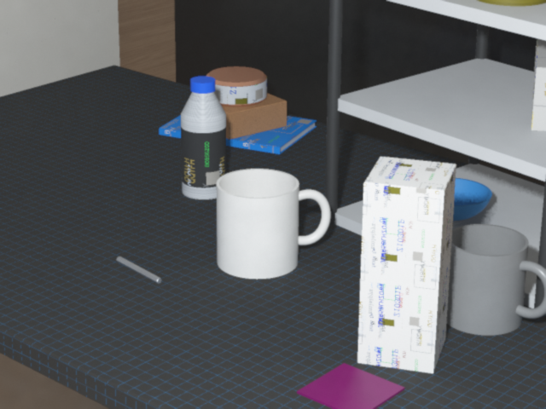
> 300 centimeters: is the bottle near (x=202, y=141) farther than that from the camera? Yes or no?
no
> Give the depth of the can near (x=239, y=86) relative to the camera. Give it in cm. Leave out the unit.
184
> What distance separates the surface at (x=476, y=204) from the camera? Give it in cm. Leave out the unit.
154
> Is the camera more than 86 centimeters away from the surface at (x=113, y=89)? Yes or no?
yes
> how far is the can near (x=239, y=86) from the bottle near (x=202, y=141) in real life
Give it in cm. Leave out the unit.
22
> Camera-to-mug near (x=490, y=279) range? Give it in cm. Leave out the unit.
131
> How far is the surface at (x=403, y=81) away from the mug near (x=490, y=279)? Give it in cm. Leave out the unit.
37
